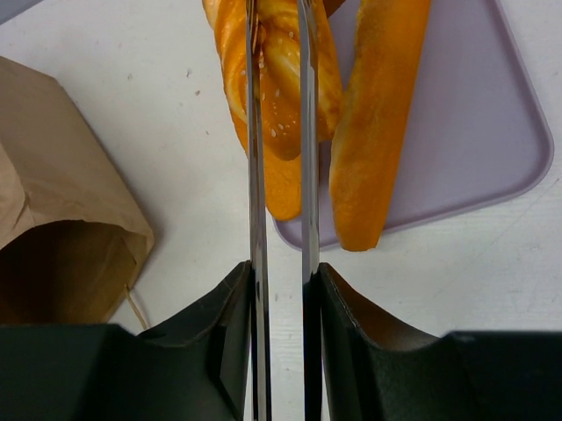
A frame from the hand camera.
Check whether the distance from the camera to the surface at (514, 125) is below 10 cm. (yes/no)
=> No
Check whether the distance from the camera to the lavender tray located at (474, 114) is below 70 cm. (yes/no)
=> Yes
Check whether the distance from the camera to the surface at (139, 215) is below 20 cm. (yes/no)
=> No
